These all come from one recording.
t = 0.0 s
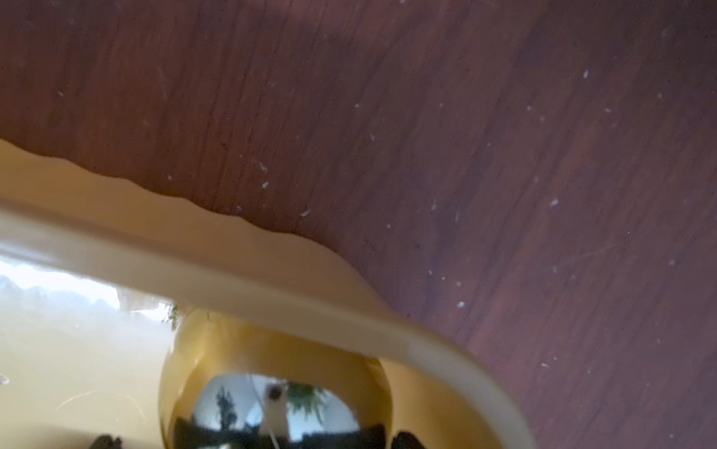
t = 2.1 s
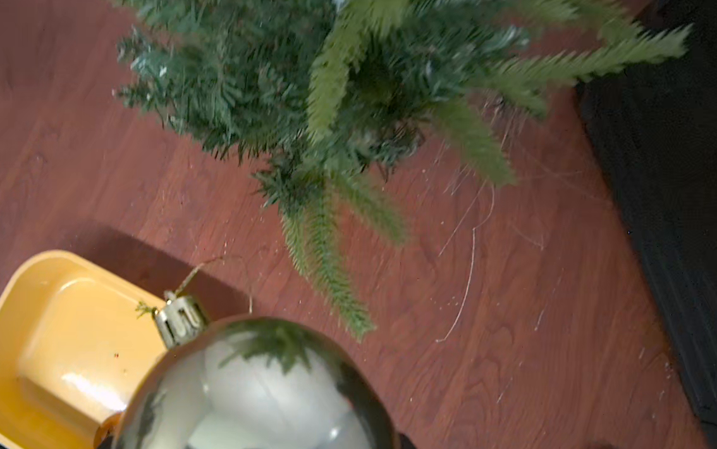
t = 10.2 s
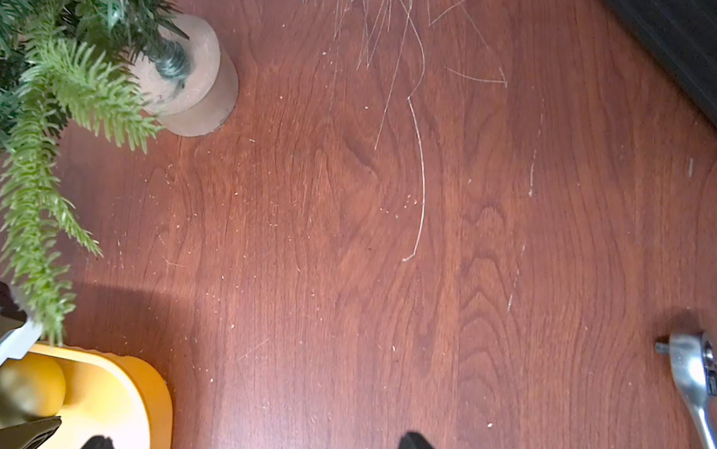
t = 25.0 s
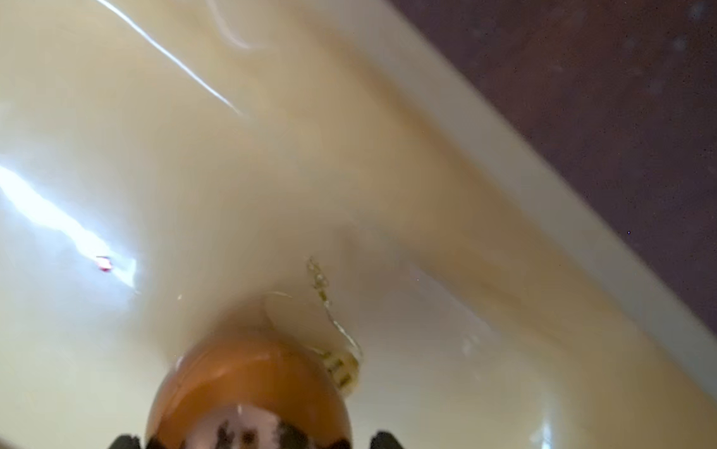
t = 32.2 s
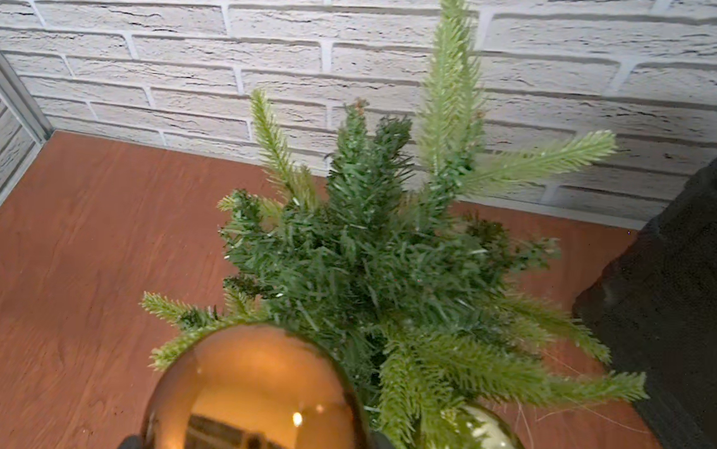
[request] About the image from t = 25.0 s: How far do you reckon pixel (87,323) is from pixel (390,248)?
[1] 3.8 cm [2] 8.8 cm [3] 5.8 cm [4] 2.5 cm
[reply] [2] 8.8 cm
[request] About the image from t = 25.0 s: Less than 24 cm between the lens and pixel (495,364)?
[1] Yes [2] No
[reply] [1] Yes
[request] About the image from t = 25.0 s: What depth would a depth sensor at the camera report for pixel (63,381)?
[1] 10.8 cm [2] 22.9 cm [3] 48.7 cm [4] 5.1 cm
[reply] [1] 10.8 cm
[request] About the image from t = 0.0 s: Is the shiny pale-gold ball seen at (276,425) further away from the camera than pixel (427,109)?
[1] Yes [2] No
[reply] [2] No
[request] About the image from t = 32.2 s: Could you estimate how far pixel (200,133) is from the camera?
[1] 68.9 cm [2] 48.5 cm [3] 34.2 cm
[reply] [1] 68.9 cm
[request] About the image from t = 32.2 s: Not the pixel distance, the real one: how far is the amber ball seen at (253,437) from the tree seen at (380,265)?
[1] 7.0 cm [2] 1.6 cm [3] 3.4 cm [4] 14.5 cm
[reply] [4] 14.5 cm
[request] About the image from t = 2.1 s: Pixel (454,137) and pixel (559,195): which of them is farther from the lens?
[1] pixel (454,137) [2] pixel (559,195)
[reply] [2] pixel (559,195)
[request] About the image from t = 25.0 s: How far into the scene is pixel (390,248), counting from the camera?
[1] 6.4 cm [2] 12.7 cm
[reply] [2] 12.7 cm
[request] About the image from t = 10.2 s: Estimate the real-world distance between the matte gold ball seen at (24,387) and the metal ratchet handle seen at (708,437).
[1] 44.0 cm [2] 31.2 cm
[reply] [1] 44.0 cm
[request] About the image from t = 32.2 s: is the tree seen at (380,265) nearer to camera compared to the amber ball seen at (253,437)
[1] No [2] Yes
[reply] [1] No
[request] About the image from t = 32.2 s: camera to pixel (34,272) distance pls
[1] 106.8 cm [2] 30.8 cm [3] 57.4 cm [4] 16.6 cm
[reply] [3] 57.4 cm
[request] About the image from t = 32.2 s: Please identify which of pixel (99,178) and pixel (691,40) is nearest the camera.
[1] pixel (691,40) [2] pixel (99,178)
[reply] [1] pixel (691,40)
